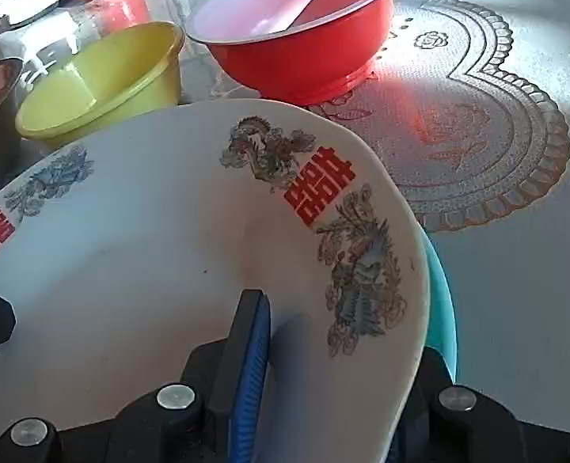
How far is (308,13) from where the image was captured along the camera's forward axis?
11.02 inches

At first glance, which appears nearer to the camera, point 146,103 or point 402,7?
point 146,103

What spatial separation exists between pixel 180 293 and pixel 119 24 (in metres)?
0.401

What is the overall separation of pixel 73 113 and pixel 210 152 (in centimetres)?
17.5

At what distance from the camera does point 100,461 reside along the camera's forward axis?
0.071 metres

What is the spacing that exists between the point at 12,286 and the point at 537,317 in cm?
19.6

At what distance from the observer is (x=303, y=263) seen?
0.132 meters

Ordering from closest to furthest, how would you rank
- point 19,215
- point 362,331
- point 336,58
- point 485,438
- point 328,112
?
1. point 485,438
2. point 362,331
3. point 19,215
4. point 336,58
5. point 328,112

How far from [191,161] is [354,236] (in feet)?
0.280

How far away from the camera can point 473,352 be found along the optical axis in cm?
13.7

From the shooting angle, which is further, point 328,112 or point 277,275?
point 328,112

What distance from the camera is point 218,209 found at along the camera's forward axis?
0.173 meters

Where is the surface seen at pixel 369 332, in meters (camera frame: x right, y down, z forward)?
(0.017, 0.021, 0.097)

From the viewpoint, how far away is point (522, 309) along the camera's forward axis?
0.460 feet

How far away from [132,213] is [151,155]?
24 mm

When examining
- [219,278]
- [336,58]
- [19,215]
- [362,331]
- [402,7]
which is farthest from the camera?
[402,7]

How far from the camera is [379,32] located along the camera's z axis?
216mm

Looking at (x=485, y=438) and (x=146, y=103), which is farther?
(x=146, y=103)

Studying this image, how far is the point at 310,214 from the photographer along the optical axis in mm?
137

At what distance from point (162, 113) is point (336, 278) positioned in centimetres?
11.2

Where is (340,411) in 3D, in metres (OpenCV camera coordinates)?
(0.010, 0.035, 0.089)

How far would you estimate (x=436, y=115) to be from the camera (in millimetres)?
213

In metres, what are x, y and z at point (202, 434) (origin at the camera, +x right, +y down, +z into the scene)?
(-0.014, 0.035, 0.078)
